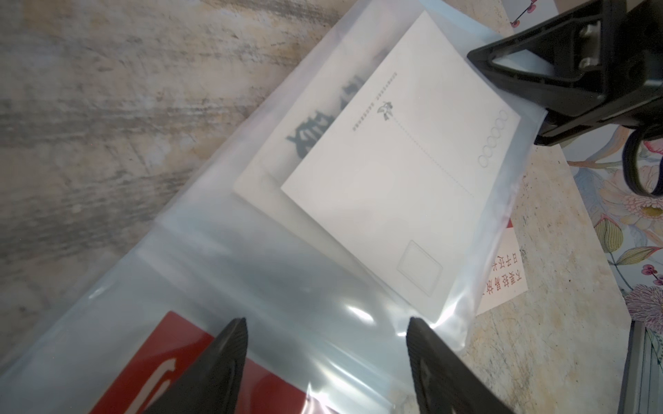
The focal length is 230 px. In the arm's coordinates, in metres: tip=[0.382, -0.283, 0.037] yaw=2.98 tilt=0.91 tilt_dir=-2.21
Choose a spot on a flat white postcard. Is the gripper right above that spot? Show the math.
Flat white postcard: at (401, 186)
Where the gripper would land: (301, 323)
Gap right in the image: about 0.040 m
Gap up in the image: about 0.064 m
Image right, in the arm's axes = (cos(yaw), sin(yaw)) = (cos(2.98), sin(2.98)) = (-0.987, 0.161)
Image up, in the arm's axes = (-sin(yaw), cos(yaw)) = (-0.161, -0.987)
Move = gap right * image right + gap up * image up = 0.040 * (-0.987, 0.161) + 0.064 * (-0.161, -0.987) = (-0.050, -0.057) m
New position = tip + move = (0.382, -0.283) + (-0.050, -0.057) = (0.332, -0.340) m
Length of the move = sqrt((-0.050)^2 + (-0.057)^2) = 0.076 m
Lined up (within 0.02 m)? 0.076 >= 0.02, so no
